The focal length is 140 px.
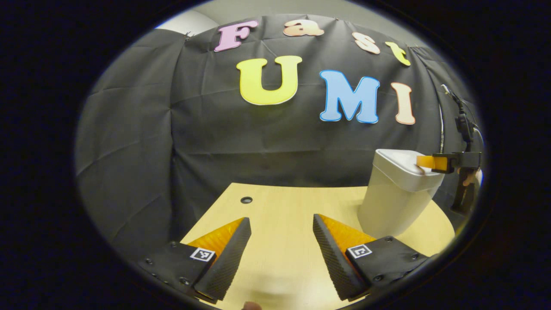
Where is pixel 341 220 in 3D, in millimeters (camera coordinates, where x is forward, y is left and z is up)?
(464, -262, -286)

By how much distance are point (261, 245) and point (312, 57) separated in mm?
1030

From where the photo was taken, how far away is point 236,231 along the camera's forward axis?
11.0 centimetres

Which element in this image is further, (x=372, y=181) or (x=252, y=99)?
(x=252, y=99)

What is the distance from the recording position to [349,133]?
67.8 cm

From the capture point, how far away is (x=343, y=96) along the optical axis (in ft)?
2.024

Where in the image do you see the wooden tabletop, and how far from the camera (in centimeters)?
[284, 202], 61.1 centimeters

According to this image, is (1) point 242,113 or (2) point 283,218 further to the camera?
(1) point 242,113

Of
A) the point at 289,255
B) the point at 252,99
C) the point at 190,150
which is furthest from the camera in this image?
the point at 190,150

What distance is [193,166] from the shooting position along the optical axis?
837 millimetres

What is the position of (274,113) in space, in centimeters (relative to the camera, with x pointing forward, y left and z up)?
(69.0, 1.2, 26.9)

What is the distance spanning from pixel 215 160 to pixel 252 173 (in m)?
0.254

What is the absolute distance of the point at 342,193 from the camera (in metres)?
0.651

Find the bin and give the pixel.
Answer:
(396, 193)

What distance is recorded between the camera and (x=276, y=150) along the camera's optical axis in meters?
0.750

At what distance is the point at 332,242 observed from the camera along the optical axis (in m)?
0.082

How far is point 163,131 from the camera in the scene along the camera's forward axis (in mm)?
693

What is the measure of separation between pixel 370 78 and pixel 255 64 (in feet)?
2.283

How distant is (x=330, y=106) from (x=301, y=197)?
0.561 meters
